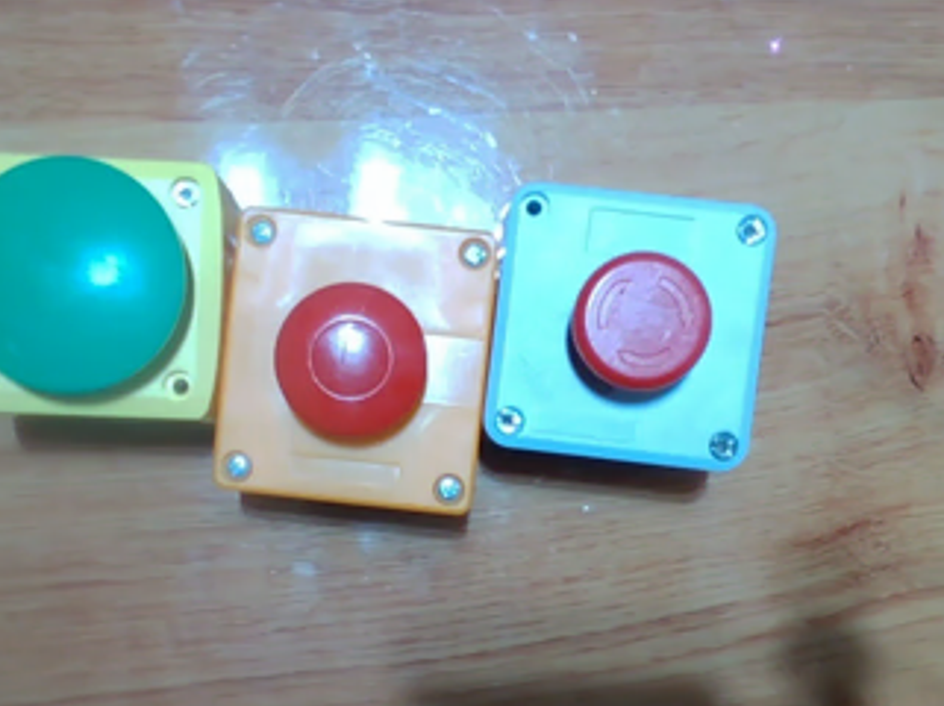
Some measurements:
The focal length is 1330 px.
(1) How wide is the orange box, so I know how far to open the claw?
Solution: 7.1 cm
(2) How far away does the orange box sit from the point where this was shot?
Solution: 34.2 cm
